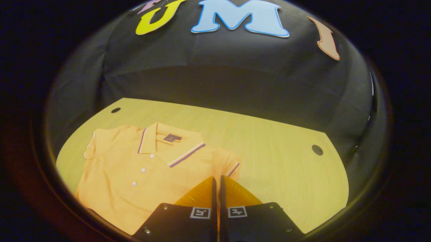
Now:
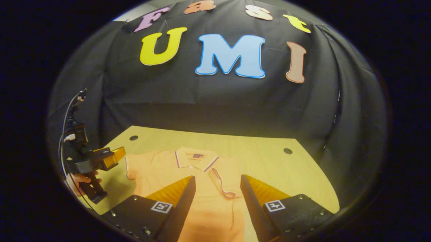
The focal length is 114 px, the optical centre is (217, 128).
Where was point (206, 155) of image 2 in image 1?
[185, 139]
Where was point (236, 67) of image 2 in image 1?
[246, 23]
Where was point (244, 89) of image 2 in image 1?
[259, 47]
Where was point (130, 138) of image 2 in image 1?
[112, 111]
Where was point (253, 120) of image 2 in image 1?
[273, 94]
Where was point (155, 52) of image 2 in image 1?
[150, 22]
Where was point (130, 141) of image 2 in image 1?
[110, 114]
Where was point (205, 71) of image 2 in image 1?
[203, 28]
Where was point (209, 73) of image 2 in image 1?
[208, 30]
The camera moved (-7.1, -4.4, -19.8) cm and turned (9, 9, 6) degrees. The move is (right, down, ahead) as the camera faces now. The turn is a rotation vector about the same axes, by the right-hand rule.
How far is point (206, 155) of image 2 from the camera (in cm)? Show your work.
Same point in image 1: (185, 139)
Lens distortion: too large to triangulate
Depth by eye ≈ 44.4 cm
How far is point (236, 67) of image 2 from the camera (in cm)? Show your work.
Same point in image 1: (246, 23)
Lens distortion: too large to triangulate
Depth by eye ≈ 47.6 cm
